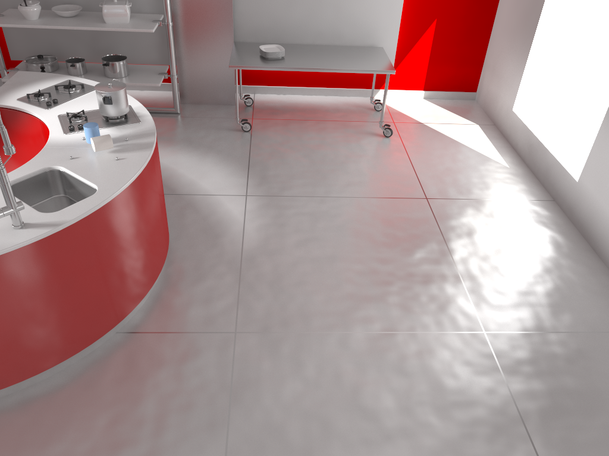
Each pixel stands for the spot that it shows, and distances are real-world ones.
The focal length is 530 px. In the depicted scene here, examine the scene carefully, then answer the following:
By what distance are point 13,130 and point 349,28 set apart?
3.37 metres

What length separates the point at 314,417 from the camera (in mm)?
2665

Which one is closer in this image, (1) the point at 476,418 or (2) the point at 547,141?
(1) the point at 476,418

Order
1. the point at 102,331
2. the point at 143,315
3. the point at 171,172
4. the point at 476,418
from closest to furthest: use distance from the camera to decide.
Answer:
the point at 476,418 < the point at 102,331 < the point at 143,315 < the point at 171,172

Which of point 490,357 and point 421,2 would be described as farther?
point 421,2

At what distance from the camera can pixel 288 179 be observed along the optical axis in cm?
455

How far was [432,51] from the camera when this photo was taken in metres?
5.90

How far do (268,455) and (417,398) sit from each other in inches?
33.2

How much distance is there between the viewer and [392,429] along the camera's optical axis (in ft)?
8.63

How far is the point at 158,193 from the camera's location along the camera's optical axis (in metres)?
3.20

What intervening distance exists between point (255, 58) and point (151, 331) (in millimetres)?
2975

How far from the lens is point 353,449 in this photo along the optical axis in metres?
2.53

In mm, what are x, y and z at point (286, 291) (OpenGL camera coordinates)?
(-113, -413, -3405)

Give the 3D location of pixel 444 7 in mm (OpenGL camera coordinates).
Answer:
(1495, 2359, -5630)

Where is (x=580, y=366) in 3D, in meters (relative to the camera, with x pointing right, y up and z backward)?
(1.58, -0.79, -3.02)

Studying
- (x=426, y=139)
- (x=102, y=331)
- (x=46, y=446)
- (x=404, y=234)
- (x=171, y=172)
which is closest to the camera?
(x=46, y=446)

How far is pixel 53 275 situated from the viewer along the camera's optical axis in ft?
8.14

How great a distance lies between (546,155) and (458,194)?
90cm

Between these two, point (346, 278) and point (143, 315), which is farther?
point (346, 278)

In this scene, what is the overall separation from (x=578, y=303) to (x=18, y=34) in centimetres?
559

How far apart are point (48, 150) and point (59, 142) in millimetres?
103

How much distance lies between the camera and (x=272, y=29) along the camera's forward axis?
539 cm

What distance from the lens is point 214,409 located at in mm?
2673
